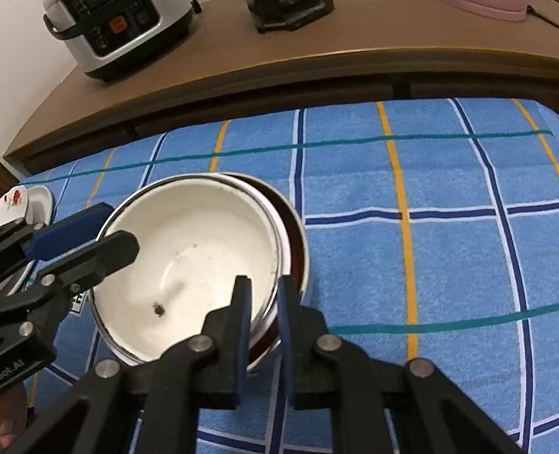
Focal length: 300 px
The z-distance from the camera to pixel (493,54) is 0.213m.
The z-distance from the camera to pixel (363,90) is 0.287m.
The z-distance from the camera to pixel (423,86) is 0.270m.
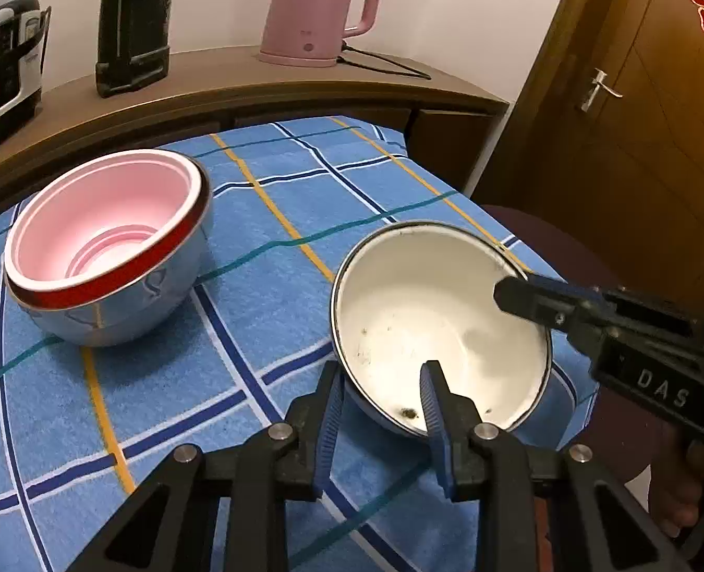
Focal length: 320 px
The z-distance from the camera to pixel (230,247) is 0.196m.
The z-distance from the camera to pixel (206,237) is 0.140m.
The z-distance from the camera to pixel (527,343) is 0.141m.
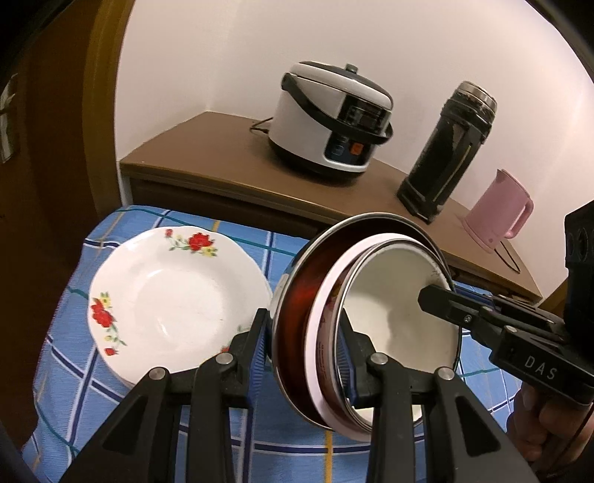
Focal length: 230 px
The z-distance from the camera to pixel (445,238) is 0.418m.
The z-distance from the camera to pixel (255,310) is 0.204m.
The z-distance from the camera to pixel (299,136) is 0.325m.
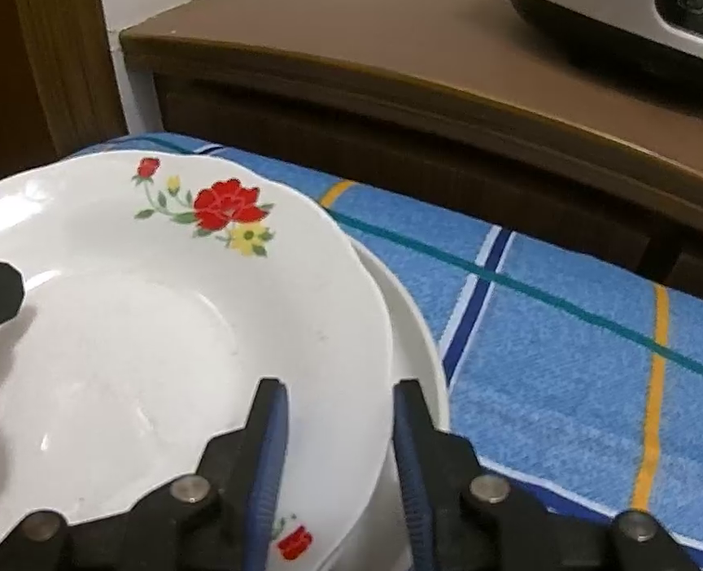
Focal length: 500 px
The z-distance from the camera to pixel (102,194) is 0.179m.
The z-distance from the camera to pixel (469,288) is 0.190m.
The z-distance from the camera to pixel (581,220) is 0.233m.
